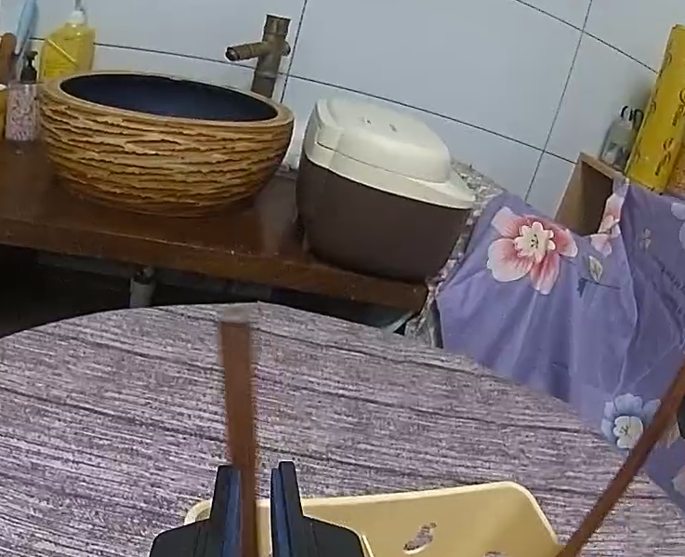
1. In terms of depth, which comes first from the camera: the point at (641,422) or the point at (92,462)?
point at (92,462)
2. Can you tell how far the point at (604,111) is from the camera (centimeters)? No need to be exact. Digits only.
121
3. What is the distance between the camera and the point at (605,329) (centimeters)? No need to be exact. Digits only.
86
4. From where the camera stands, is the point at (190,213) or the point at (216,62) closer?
point at (190,213)
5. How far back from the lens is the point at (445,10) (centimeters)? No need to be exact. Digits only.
105
